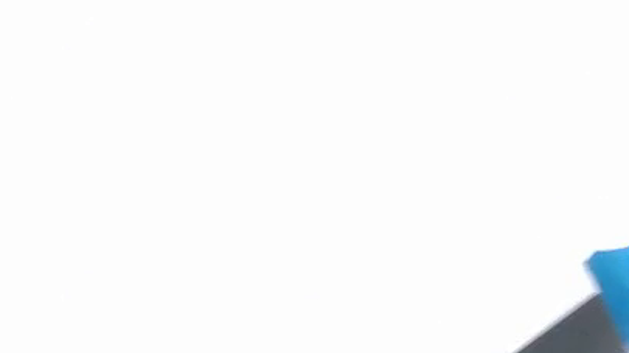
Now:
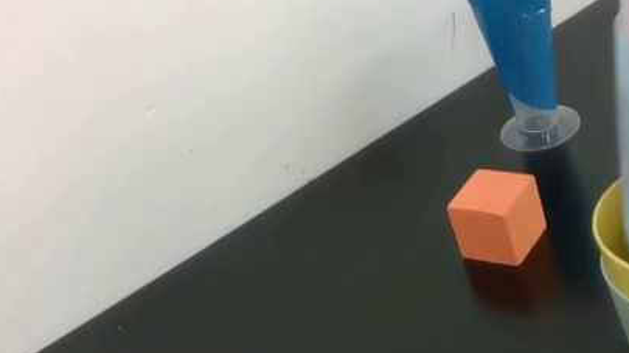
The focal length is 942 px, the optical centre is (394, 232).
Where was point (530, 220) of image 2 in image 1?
out of view
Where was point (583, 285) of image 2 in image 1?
out of view
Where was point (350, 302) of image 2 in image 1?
out of view
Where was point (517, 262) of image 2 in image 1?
out of view
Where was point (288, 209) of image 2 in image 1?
out of view
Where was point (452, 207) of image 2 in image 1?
out of view
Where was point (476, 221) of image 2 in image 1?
out of view
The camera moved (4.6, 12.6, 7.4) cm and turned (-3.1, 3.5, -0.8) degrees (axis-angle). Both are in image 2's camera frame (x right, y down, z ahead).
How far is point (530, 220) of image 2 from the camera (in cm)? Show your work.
Match in image 1: out of view, so can't triangulate
Depth ~ 50.2 cm
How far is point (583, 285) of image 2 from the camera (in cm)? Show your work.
Match in image 1: out of view, so can't triangulate
Depth ~ 47.4 cm
